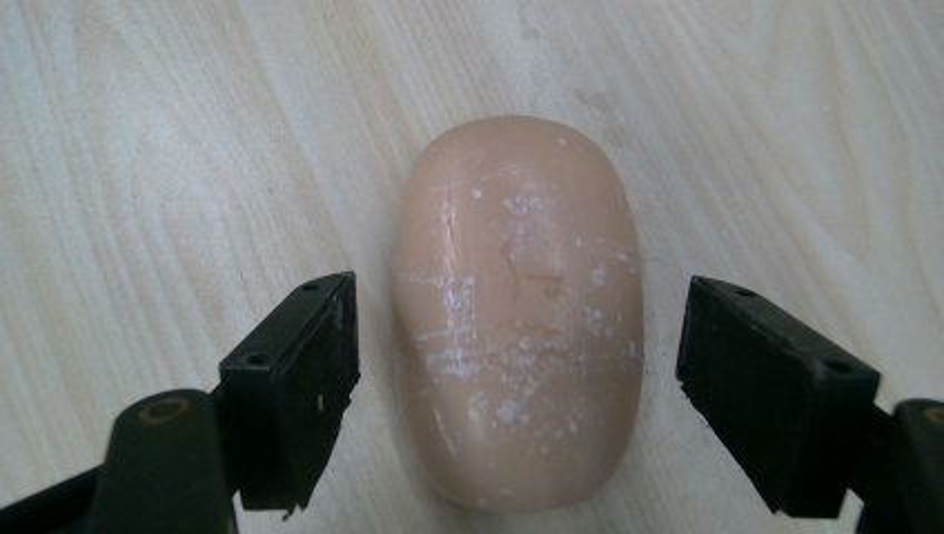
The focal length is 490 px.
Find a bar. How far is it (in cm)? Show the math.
Pixel: (517, 305)
Edges: (395, 313), (642, 313)
Size in pixels = 642 − 395 = 247 px
Physical size ≈ 5.4 cm
Depth = focal length × physical size / size in pixels = 490 × 5.4 / 247 = 10.7 cm
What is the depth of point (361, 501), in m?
0.124
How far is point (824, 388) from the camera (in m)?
0.062
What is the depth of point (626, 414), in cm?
10.6
